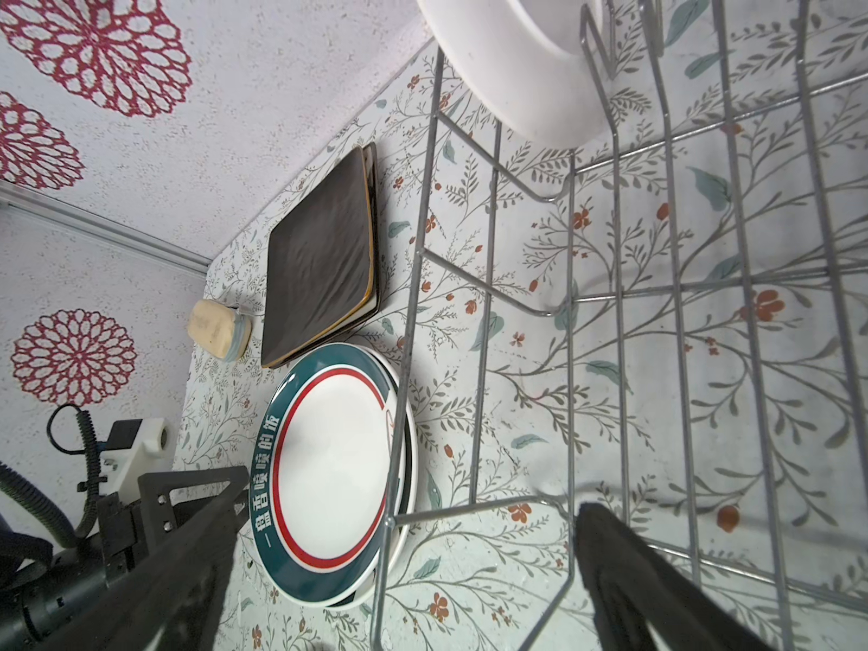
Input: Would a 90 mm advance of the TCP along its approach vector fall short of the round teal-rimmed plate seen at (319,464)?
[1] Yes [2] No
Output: 1
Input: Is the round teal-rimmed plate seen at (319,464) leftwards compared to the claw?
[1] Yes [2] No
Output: 1
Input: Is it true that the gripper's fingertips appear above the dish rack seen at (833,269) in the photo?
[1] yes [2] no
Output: 2
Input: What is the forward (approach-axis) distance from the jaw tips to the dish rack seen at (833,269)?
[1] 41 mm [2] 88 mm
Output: 2
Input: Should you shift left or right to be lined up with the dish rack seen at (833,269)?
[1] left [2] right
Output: 2
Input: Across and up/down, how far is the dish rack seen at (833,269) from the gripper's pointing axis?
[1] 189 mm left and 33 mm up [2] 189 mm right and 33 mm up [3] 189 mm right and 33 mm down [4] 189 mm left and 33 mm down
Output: 2
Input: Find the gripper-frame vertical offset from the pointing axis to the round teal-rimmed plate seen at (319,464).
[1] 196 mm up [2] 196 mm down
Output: 2
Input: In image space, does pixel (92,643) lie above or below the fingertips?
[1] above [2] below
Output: 2
